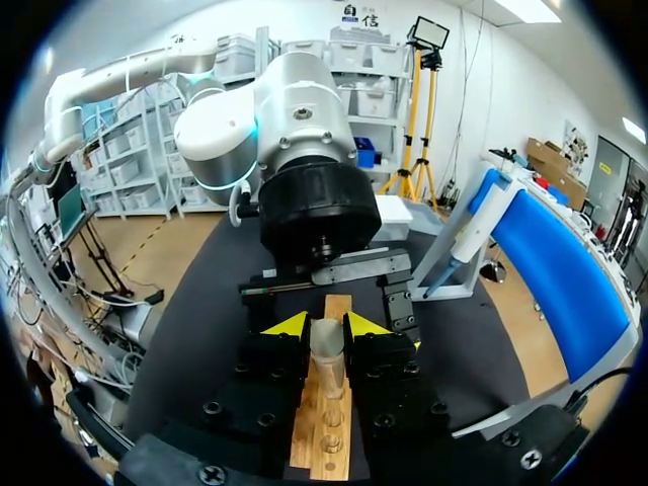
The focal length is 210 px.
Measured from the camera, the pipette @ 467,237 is 0.207 m away.
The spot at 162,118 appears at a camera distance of 1.591 m.
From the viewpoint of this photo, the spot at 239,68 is 1.265 m away.
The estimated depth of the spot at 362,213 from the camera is 0.100 m.
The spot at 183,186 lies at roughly 1.991 m from the camera.
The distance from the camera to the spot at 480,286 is 0.385 m.
